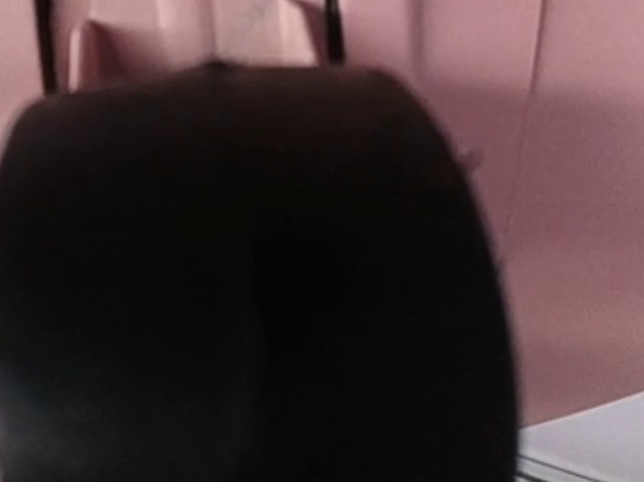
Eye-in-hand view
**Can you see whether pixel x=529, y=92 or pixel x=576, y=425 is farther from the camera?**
Pixel x=576, y=425

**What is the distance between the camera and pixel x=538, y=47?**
10.2 centimeters

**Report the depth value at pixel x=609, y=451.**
61.0 centimeters

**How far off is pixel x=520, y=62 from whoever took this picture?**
10.3 centimeters

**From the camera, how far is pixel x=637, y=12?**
10.3 centimeters

